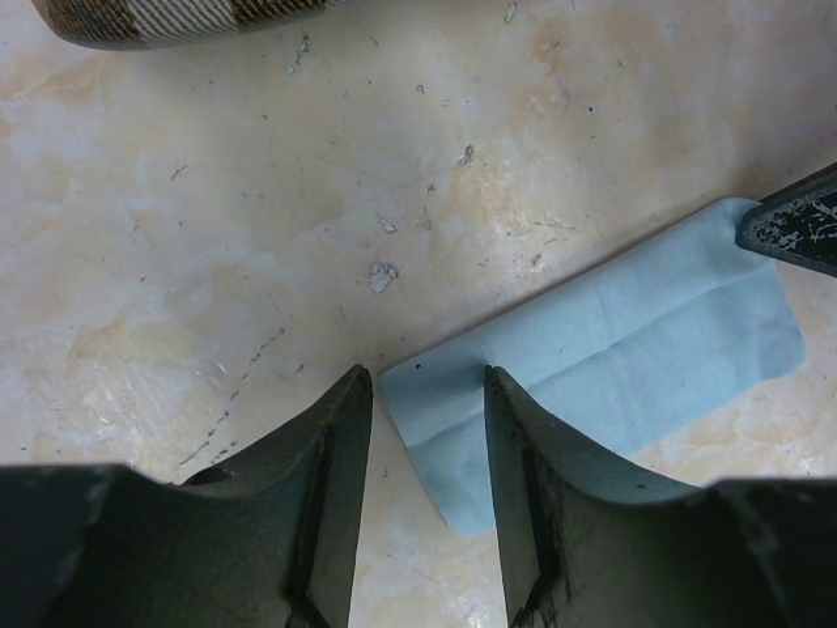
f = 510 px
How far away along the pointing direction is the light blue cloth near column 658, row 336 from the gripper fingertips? 2.2 cm
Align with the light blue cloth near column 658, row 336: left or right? Right
